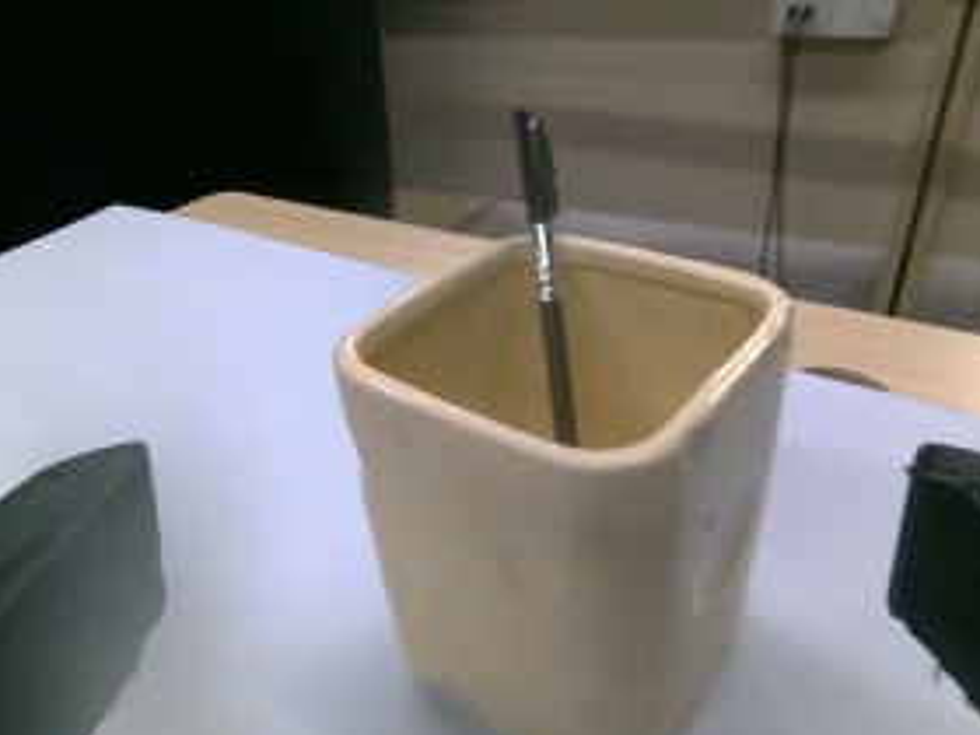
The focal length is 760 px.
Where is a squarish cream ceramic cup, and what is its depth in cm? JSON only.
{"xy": [568, 579], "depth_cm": 14.4}
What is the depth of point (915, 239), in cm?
125.3
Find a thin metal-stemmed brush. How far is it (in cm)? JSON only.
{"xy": [551, 278], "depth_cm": 19.9}
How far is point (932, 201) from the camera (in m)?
1.21
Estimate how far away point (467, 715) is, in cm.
21.2
